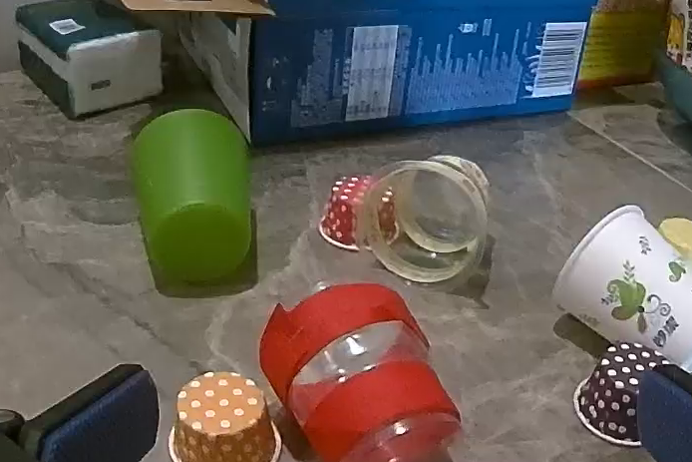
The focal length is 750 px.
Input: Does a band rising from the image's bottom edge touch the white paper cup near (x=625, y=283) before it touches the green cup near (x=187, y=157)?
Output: Yes
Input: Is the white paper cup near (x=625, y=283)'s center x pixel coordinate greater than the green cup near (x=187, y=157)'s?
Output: Yes
